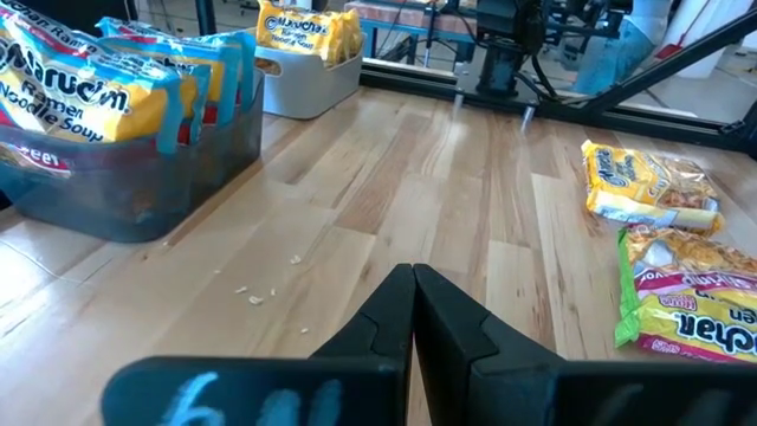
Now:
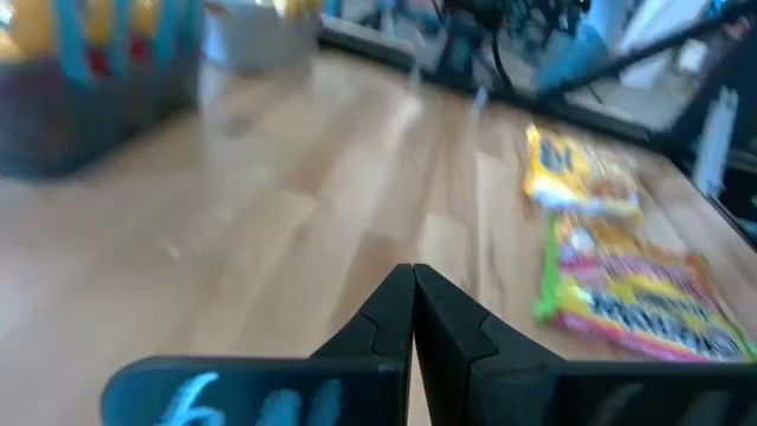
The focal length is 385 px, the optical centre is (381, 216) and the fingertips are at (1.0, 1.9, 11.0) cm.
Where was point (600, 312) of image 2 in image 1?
[689, 332]
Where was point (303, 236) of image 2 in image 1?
[367, 272]
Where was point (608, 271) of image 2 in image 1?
[693, 287]
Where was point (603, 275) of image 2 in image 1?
[688, 291]
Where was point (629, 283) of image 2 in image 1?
[720, 298]
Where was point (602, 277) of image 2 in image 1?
[687, 294]
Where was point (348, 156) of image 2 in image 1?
[402, 190]
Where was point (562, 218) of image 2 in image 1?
[632, 232]
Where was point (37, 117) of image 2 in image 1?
[135, 189]
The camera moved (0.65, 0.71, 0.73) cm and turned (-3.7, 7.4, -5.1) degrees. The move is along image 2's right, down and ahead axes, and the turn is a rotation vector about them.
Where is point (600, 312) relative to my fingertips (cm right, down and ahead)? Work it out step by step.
Match in image 1: (689, 332)
Lens distortion: small
Corrected for the turn = (689, 332) rotated by (3.7, -7.4, 5.1) degrees = (601, 319)
Parallax in y = 319 - 312 = 7 px, too small to triangulate
Estimated depth ≈ 24.2 cm
Right of the camera ≈ 14.0 cm
Down from the camera ≈ 6.1 cm
From the fingertips = (right, down, depth) - fingertips = (14.0, 6.1, 24.2) - (1.0, 1.9, 11.0) = (13.0, 4.2, 13.2) cm
Is that point where the fingertips would close? no
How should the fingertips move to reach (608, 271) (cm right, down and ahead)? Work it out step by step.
Match in image 1: (693, 287)
Lens distortion: small
Corrected for the turn = (693, 287) rotated by (3.7, -7.4, 5.1) degrees = (610, 279)
Parallax in y = 279 - 271 = 8 px, too small to triangulate
Estimated depth ≈ 26.0 cm
Right of the camera ≈ 15.5 cm
Down from the camera ≈ 3.8 cm
From the fingertips = (right, down, depth) - fingertips = (15.5, 3.8, 26.0) - (1.0, 1.9, 11.0) = (14.5, 1.9, 15.0) cm
Is that point where the fingertips would close? no
